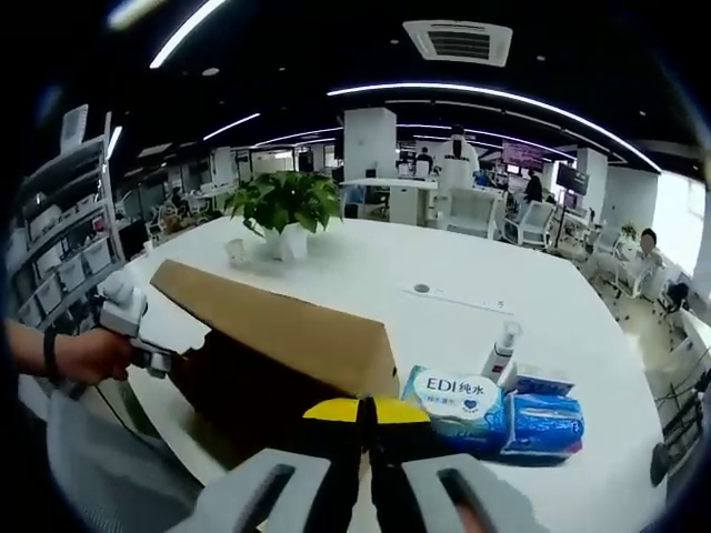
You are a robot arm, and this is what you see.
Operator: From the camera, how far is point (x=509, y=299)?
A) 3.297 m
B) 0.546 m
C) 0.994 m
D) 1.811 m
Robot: B)
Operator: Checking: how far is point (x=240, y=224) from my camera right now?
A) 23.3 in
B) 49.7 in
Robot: B)
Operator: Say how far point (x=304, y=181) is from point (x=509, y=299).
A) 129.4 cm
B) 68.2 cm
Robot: B)
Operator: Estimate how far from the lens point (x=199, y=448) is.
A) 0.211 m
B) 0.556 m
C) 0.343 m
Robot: A)
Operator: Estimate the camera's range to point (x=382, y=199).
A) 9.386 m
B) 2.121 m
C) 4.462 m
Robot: C)
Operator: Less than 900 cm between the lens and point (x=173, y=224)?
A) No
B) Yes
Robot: B)
